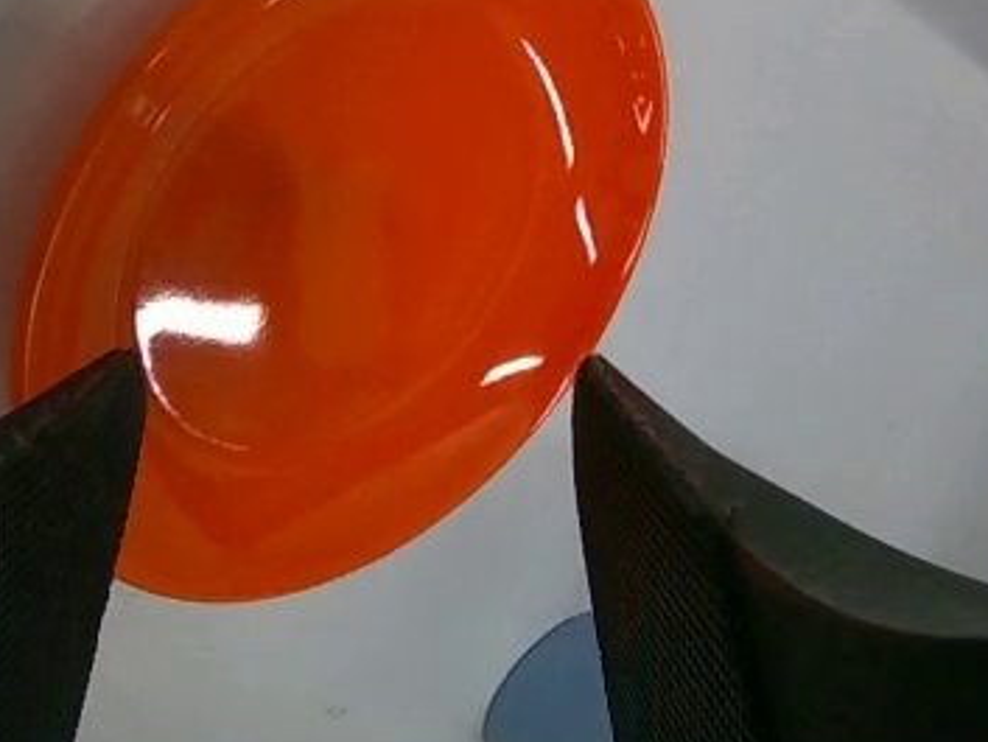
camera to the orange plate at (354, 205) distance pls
21.0 cm
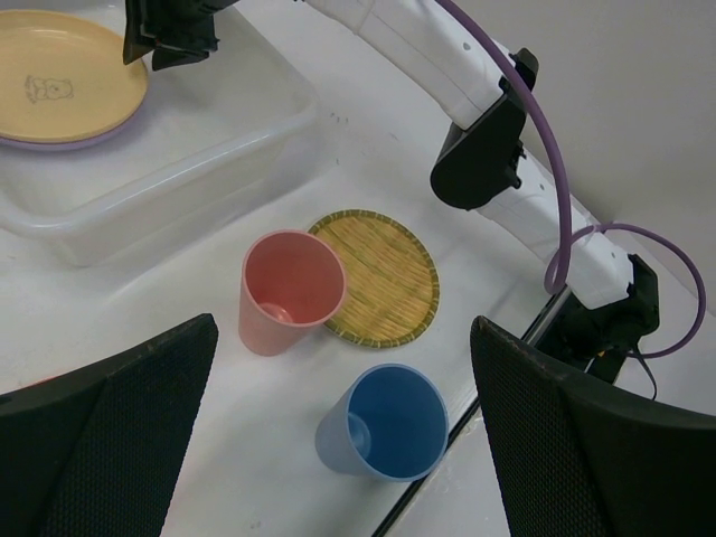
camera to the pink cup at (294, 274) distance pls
41.4 cm
